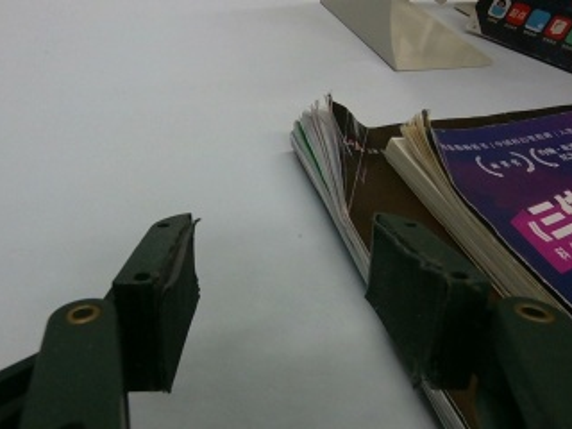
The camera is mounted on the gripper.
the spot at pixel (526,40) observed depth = 31.0 centimetres
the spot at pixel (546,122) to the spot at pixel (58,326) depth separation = 14.8 centimetres
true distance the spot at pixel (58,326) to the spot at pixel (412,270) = 6.7 centimetres
